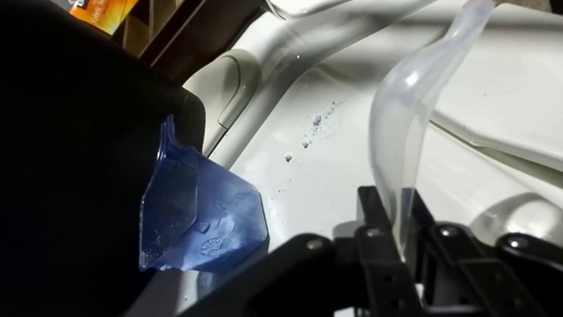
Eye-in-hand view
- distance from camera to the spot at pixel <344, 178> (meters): 0.269
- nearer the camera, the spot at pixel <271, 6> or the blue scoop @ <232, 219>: blue scoop @ <232, 219>
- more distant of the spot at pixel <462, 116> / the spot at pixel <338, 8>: spot at pixel <338, 8>
